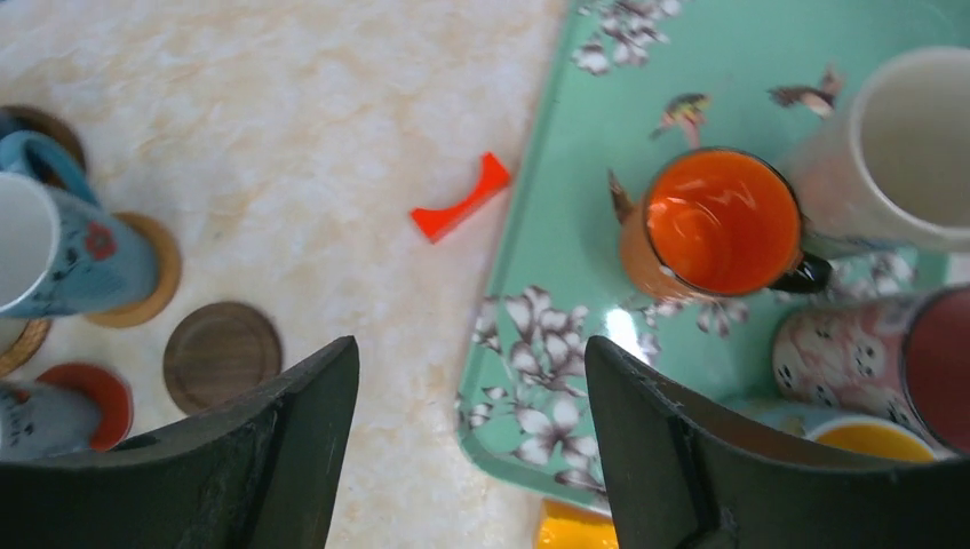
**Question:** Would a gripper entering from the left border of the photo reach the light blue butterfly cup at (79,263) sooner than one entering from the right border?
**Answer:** yes

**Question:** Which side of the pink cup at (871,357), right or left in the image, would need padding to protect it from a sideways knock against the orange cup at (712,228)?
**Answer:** left

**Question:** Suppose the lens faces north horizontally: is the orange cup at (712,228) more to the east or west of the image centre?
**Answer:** east

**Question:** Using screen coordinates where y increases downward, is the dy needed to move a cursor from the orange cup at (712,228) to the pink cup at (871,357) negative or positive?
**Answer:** positive

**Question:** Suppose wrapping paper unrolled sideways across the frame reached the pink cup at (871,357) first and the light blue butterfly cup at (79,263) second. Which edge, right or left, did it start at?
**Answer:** right

